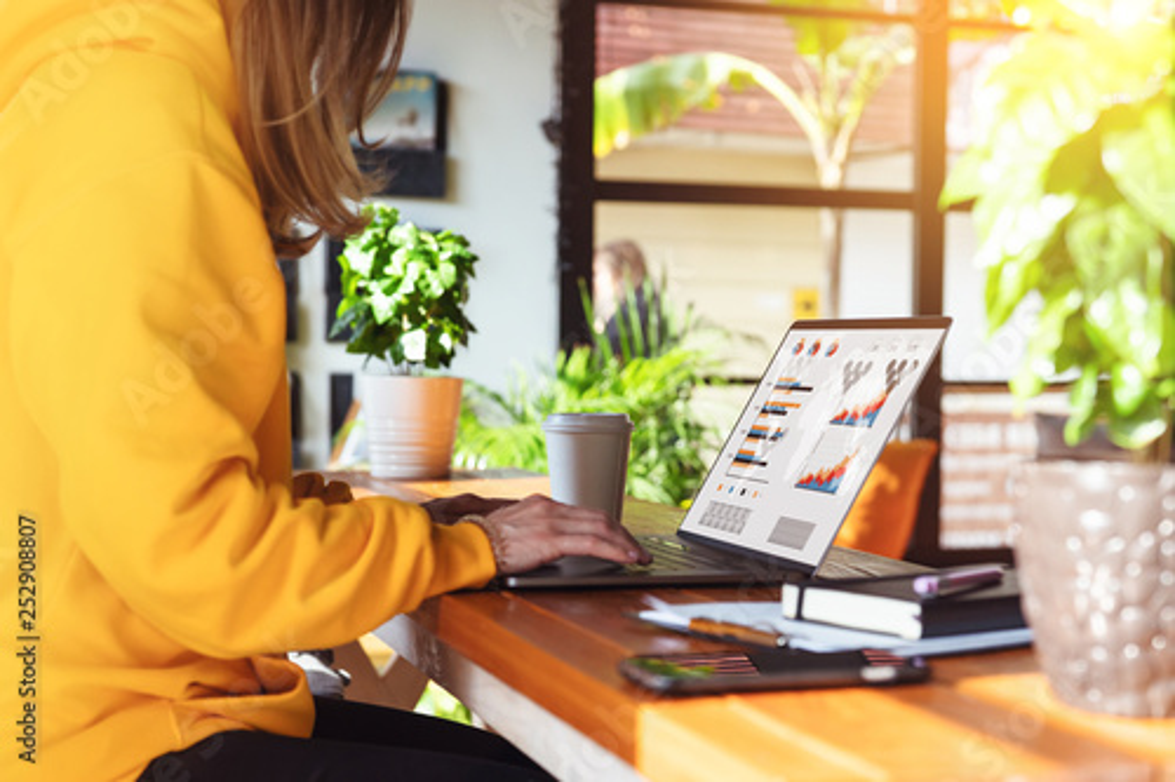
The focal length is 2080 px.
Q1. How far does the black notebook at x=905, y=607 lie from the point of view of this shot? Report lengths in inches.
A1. 45.3 in.

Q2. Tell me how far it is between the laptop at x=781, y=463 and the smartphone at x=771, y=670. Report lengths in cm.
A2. 41.3 cm.

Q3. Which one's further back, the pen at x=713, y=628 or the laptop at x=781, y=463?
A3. The laptop.

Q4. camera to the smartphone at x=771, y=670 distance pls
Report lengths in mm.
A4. 1077 mm.

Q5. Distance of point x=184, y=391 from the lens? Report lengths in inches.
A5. 47.0 in.

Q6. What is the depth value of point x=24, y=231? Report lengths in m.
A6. 1.228 m.

